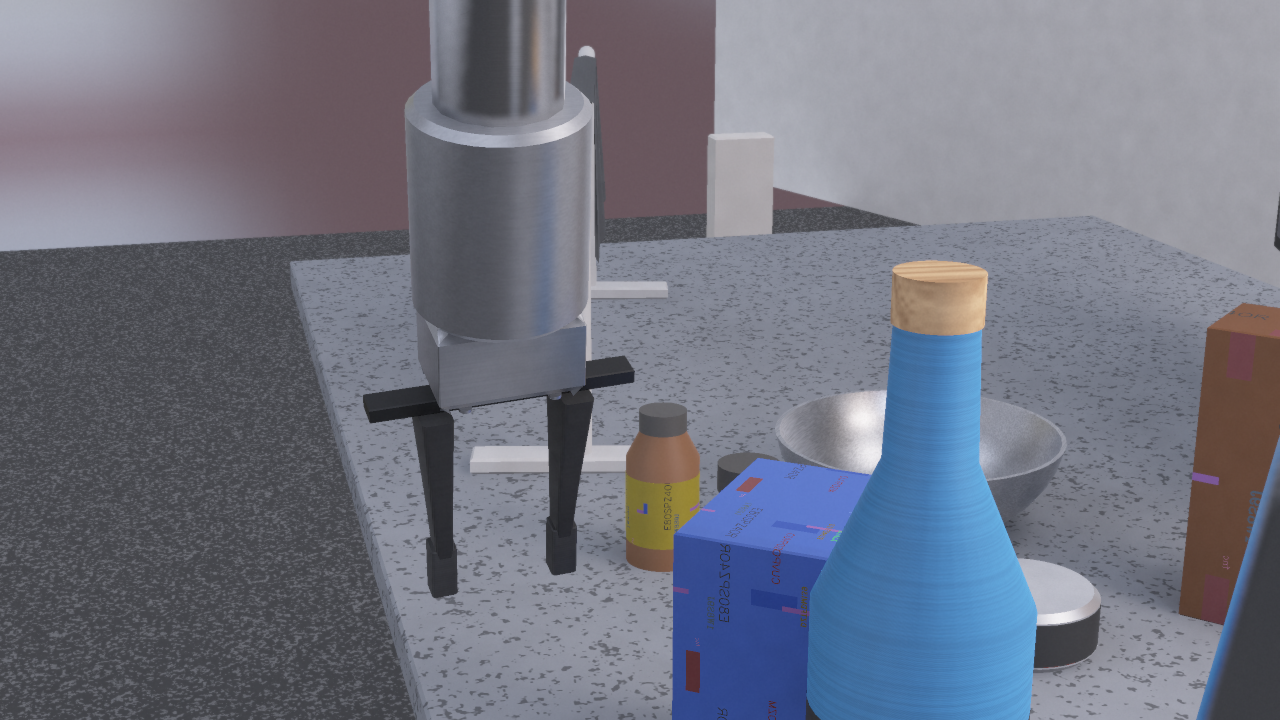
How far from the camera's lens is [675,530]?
41.29 inches

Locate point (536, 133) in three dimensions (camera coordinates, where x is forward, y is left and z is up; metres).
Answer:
(0.550, 0.034, 0.074)

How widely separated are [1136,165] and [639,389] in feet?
11.60

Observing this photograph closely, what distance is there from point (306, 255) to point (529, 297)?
177.87 inches

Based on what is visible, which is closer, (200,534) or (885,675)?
(885,675)

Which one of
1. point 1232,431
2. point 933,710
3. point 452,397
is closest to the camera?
point 933,710

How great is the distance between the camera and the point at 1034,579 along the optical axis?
3.148ft

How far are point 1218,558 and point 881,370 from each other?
52.2cm

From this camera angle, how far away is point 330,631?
101.03 inches

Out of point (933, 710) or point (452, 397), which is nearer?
point (933, 710)

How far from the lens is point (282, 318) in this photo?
430.6 centimetres

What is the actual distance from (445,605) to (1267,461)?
1.572ft

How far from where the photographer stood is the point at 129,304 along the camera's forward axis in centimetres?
443.9

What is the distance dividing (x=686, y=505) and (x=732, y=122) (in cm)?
522.9

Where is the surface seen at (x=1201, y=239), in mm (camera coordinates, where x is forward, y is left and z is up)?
(4487, -1490, 320)

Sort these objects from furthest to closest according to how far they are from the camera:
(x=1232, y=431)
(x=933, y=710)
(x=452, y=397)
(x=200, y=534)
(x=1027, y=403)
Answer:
(x=200, y=534), (x=1027, y=403), (x=1232, y=431), (x=452, y=397), (x=933, y=710)

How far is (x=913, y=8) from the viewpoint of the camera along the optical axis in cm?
528.1

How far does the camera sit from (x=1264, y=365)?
933 mm

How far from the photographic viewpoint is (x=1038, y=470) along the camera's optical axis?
105.5 cm

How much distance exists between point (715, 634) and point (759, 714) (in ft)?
0.12

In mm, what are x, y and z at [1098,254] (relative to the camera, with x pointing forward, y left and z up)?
(1902, -516, 119)

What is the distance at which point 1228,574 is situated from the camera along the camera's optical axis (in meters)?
0.97

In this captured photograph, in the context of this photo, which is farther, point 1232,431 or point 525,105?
point 1232,431
